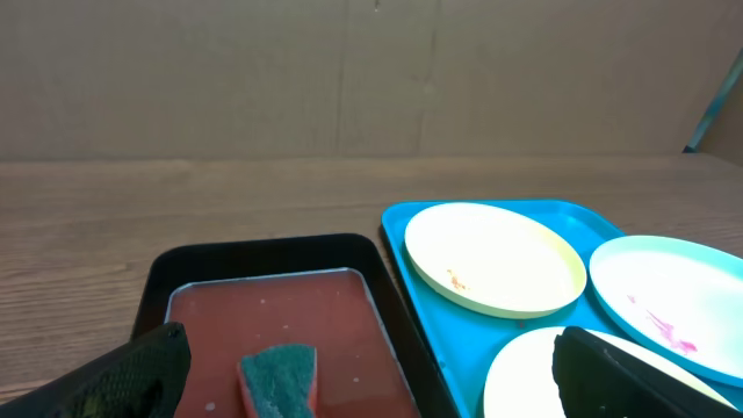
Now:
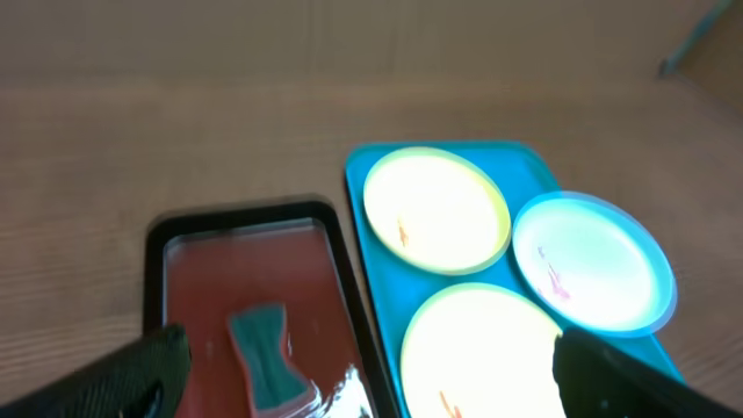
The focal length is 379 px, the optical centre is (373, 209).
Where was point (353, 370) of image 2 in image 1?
out of view
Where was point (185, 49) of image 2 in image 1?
[220, 132]
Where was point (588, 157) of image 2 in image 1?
[644, 211]
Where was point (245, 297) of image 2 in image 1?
[264, 345]
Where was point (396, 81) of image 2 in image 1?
[423, 159]
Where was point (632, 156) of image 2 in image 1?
[693, 209]
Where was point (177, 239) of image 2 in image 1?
[187, 286]
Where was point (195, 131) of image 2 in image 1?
[222, 197]
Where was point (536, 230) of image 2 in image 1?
[617, 270]
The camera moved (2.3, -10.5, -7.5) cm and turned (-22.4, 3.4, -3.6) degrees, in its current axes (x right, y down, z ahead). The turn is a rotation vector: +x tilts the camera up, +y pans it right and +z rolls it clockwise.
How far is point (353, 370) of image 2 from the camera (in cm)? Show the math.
In image 1: out of view, so can't triangulate
Depth: about 34.8 cm
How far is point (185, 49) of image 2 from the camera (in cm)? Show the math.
In image 1: (220, 132)
Lens distortion: small
With the camera's turn undone = (220, 132) rotated by (22.4, -3.4, 3.6) degrees = (172, -64)
Disparity in y = -64 - 49 = -113 px
Pixels from centre = -64 - 209 = -273 px
Depth = (focal length * move down - pixels from centre * move ahead) / disparity = (379 * (-10.5) - (-273) * (-7.5)) / (-113) = (-3979.5 - 2047.5) / (-113) = -6027 / (-113) = 53.3 cm
